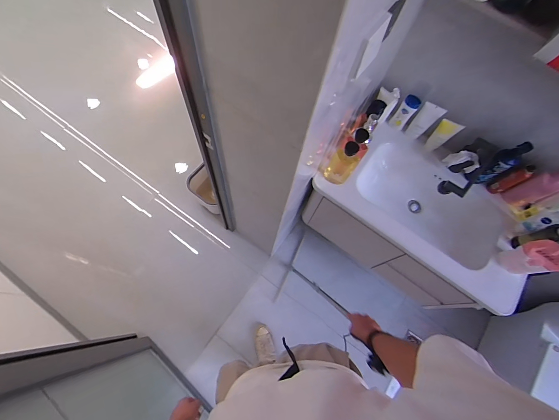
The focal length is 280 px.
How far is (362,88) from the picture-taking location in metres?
1.01

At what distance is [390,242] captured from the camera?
1118mm

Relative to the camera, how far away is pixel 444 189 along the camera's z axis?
3.829 feet

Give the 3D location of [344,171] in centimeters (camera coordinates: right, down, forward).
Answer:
(23.4, -13.8, 101.9)

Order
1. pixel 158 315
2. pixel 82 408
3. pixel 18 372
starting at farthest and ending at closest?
pixel 158 315, pixel 82 408, pixel 18 372

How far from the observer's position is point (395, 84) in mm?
1322

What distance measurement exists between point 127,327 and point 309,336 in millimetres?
1103

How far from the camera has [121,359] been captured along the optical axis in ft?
4.93

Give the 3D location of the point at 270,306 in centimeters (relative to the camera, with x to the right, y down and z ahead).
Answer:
(-5.8, 61.5, 181.9)

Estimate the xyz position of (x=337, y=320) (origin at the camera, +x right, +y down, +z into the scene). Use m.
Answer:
(0.353, 0.670, 1.731)

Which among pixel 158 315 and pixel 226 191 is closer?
pixel 226 191

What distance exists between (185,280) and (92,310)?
0.55m

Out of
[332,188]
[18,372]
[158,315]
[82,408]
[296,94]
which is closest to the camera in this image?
[296,94]

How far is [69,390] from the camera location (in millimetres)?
1395

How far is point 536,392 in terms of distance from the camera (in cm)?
161.4

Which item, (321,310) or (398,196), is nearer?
(398,196)

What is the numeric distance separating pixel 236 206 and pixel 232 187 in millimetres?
287

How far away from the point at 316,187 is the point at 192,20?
72.1 cm

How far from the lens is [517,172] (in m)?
1.24

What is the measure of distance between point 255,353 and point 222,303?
349 millimetres

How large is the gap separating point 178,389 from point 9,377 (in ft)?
2.36

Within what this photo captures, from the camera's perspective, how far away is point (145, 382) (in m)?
1.48
